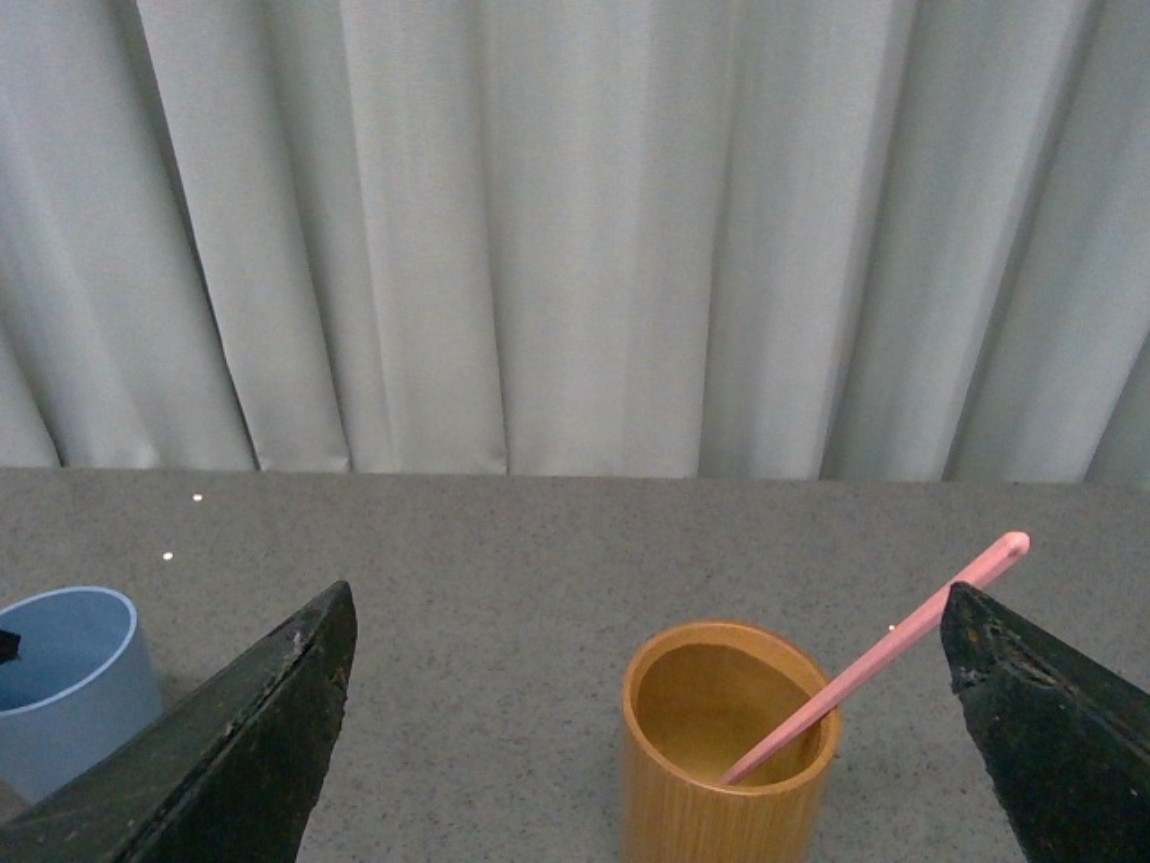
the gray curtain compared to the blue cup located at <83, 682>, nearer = the blue cup
